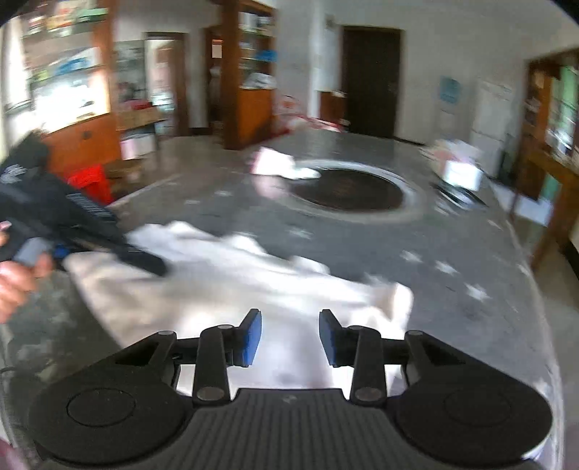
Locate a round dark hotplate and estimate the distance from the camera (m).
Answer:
(347, 190), 0.473 m

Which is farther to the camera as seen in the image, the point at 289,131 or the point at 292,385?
the point at 289,131

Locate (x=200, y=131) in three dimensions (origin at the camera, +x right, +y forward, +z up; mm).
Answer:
(-1544, 4200, 2064)

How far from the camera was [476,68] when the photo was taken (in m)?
2.518

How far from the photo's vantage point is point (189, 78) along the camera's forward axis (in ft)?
12.478

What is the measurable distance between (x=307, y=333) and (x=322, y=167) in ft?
1.533

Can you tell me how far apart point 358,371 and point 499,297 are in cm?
28.1

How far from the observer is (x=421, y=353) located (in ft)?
0.231

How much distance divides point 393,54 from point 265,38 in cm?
198.7

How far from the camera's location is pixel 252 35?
2745 millimetres

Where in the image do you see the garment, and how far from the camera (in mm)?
[224,282], 233 mm

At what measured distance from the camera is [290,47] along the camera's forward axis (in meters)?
2.994

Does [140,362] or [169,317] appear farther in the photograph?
[169,317]

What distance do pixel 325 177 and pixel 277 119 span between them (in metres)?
3.533

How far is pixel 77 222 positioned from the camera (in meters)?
0.157

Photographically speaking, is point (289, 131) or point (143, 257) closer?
point (143, 257)

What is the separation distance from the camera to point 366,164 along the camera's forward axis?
0.614 meters

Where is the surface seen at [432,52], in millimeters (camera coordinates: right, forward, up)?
(2153, 2784, 2965)

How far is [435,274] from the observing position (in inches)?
10.70
